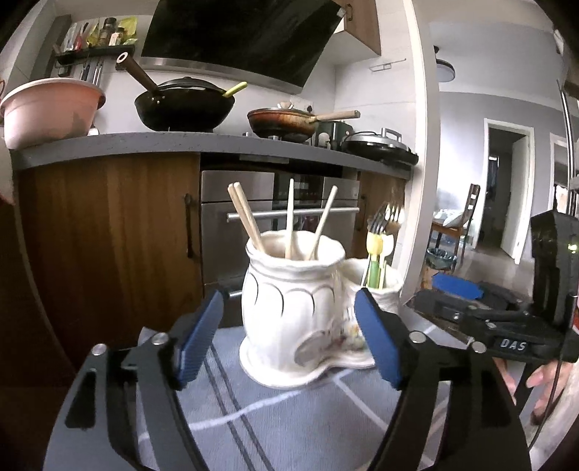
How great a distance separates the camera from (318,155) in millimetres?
643

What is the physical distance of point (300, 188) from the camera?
2.194 feet

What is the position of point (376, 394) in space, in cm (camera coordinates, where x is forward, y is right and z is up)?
(19.5, 9.8, -17.6)

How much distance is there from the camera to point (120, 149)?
1.082 feet

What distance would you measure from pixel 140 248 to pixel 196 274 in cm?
15.7

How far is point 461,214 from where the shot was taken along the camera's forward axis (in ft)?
5.56

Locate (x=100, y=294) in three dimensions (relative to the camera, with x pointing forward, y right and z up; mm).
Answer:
(383, -441, -138)

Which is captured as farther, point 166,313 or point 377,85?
point 377,85

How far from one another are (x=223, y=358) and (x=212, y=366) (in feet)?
0.06

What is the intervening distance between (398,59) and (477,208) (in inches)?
109.37

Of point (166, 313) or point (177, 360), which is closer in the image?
point (177, 360)

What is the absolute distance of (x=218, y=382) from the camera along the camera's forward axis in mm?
200

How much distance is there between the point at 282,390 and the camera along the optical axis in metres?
0.20

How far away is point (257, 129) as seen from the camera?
880mm

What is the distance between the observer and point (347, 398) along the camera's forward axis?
7.58 inches

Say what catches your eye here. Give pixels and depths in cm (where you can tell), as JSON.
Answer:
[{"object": "kitchen counter", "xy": [141, 144], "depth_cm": 35.5}, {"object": "black wok", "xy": [184, 104], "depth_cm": 53.0}, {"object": "white double ceramic holder", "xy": [289, 311], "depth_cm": 16.6}, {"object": "pink bowl", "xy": [48, 111]}, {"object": "cloth", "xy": [307, 419], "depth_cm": 16.7}, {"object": "doorway", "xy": [507, 186]}]

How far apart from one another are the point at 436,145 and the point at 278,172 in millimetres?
1017

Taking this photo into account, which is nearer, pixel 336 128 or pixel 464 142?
pixel 336 128
